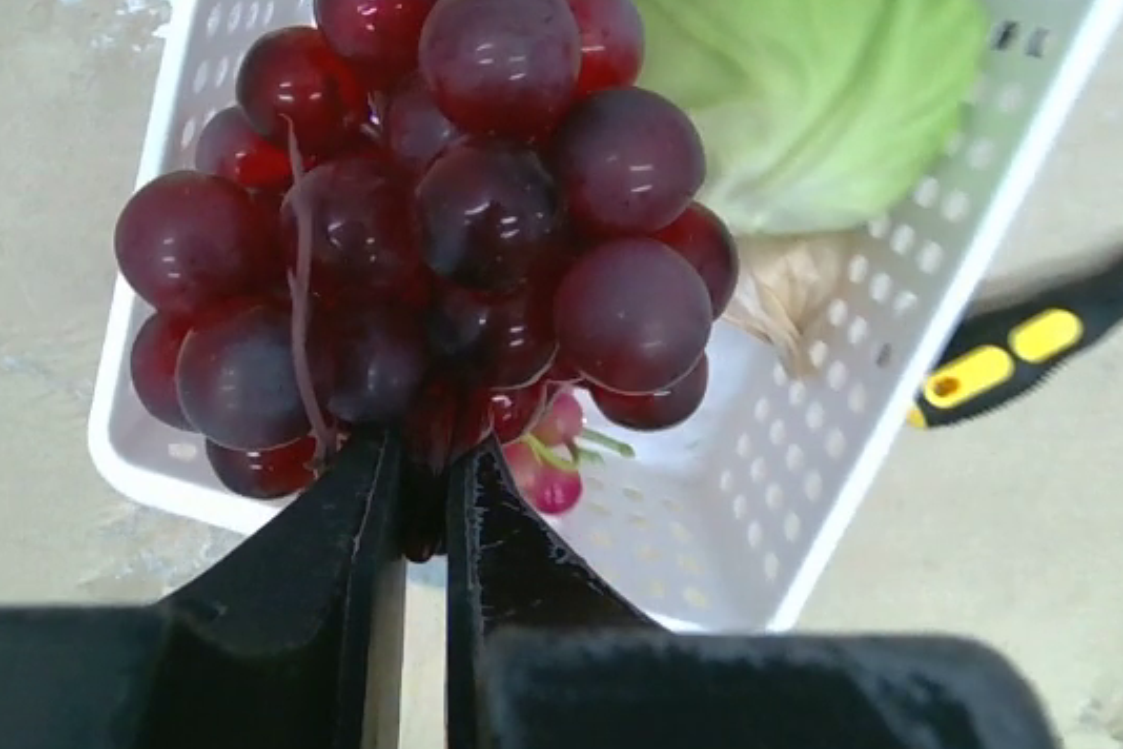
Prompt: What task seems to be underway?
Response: Moving grapes with a gripper

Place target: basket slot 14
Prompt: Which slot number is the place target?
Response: Slot 14

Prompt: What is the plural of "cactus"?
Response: Cacti or cactuses

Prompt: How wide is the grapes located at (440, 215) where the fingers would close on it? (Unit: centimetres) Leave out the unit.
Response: 2

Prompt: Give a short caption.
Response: Gripper holding grapes above a basket

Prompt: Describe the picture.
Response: A black gripper holds a bunch of dark red grapes over a white perforated basket that has a leafy green vegetable in it, with a black and yellow object lying to the right.

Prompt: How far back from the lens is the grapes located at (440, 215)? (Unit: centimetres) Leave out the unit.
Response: 11

